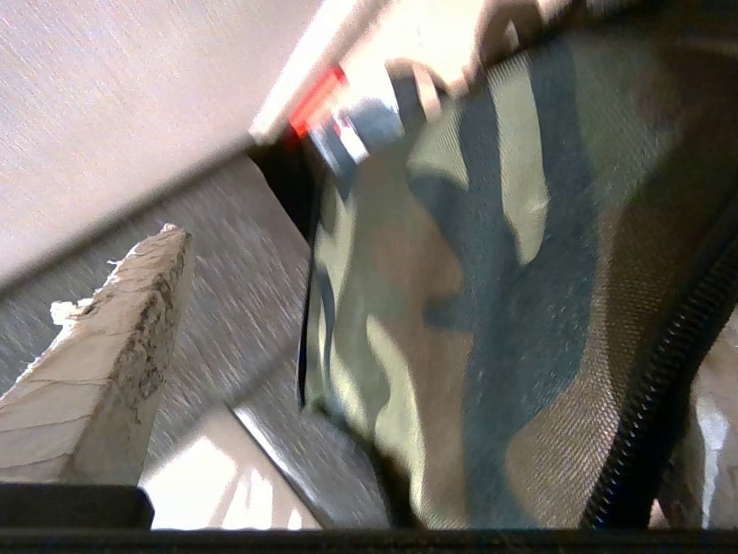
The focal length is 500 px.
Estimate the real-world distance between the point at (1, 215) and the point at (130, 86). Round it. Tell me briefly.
Looks like 17 cm.

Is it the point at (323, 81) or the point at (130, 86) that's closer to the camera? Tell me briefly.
The point at (130, 86) is nearer.

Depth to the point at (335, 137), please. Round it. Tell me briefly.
Approximately 64 cm.

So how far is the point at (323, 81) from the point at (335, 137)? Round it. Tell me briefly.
~10 cm

